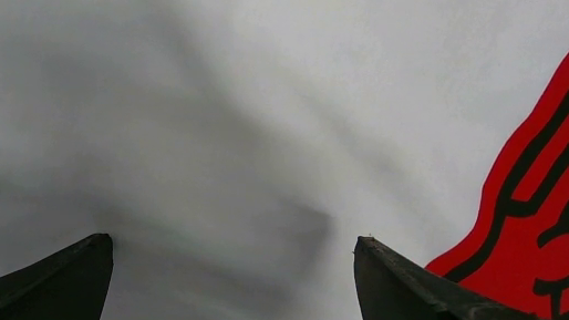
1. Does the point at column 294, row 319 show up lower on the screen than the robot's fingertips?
yes
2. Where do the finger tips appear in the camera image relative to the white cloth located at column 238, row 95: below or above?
below
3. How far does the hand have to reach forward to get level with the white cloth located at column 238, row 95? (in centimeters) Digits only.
3.2
